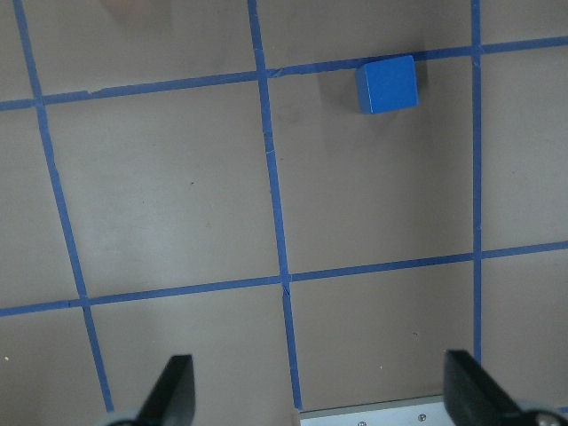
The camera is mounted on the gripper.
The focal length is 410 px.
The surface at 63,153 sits 464 mm from the camera.
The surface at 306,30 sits 443 mm from the camera.
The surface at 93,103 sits 452 mm from the camera.
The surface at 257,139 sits 467 mm from the camera.
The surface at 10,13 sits 430 mm from the camera.
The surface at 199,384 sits 535 mm from the camera.
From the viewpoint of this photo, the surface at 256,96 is 456 mm away.
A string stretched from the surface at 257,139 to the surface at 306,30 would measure 127 mm.
